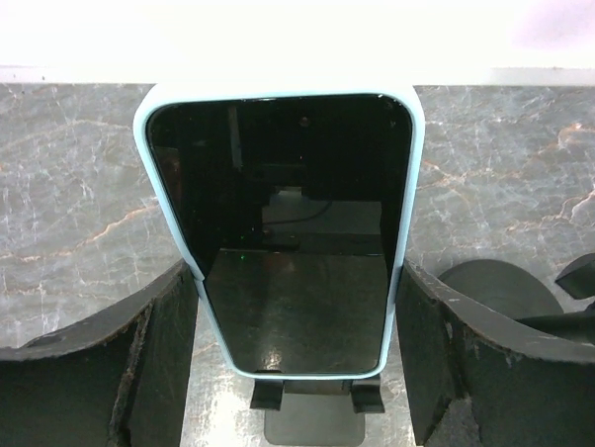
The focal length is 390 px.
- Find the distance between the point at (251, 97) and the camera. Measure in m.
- Maybe 0.093 meters.
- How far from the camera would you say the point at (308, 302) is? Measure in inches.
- Looks like 5.9 inches.
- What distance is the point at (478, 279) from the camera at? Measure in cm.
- The point at (478, 279) sits about 29.1 centimeters away.
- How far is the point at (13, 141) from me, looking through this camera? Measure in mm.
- Maybe 351 millimeters.
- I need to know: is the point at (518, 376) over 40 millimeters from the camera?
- yes
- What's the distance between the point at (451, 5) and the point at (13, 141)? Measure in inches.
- Close to 15.9 inches.
